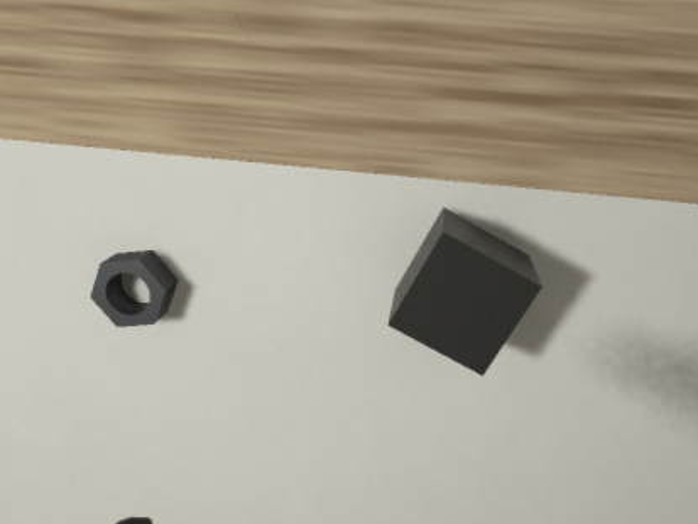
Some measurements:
**Work out how far the nut at (x=117, y=296) is from the camera's viewpoint.**
approx. 273 millimeters

**In terms of distance from the camera, does the block at (x=463, y=293) exceed the spot at pixel (x=137, y=354)? Reply YES or NO.**
NO

**For this image, determine the depth of the spot at pixel (x=279, y=457).**
approx. 293 millimeters

**At what distance from the camera does the spot at pixel (x=659, y=443) appear?**
approx. 268 millimeters

